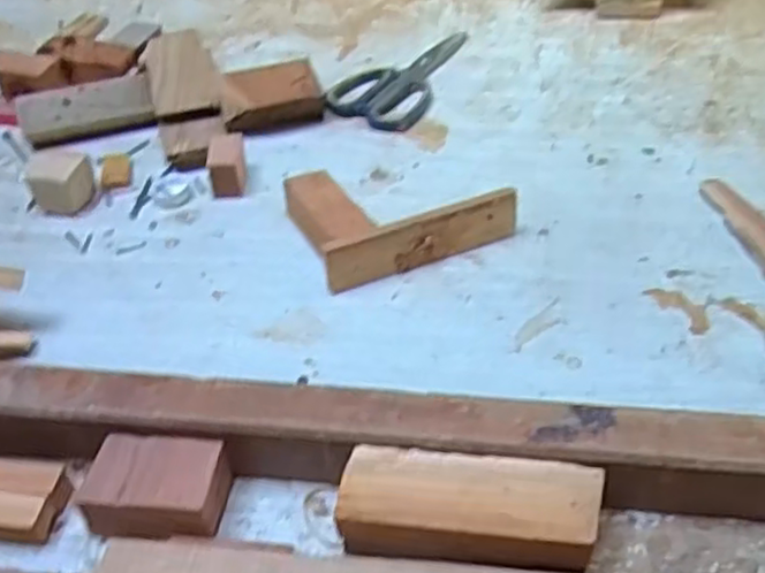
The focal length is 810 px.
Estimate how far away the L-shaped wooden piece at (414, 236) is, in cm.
59.1
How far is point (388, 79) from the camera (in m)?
0.760
